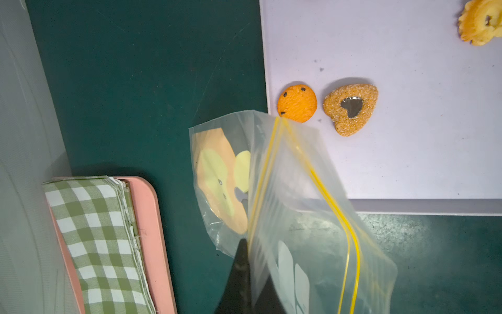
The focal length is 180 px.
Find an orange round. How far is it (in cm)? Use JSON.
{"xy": [297, 103], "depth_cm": 19.2}
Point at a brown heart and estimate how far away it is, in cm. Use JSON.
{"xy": [350, 109], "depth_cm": 18.2}
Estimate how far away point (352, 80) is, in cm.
18.4
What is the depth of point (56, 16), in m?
0.249
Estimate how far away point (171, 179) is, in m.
0.257
